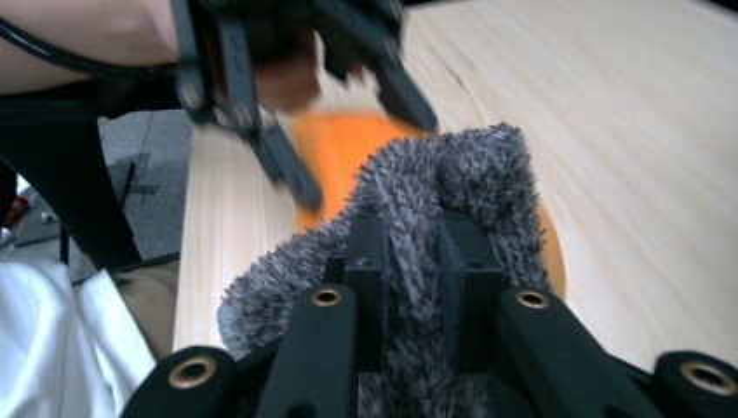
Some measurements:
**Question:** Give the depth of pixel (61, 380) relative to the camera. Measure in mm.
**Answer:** about 246 mm

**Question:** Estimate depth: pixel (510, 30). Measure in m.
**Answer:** about 0.440 m

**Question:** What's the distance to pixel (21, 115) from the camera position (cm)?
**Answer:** about 30.6 cm

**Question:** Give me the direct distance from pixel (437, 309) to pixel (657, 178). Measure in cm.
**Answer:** about 27.6 cm

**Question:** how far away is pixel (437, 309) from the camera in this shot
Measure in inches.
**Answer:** about 3.3 in

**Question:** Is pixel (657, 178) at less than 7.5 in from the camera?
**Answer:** no

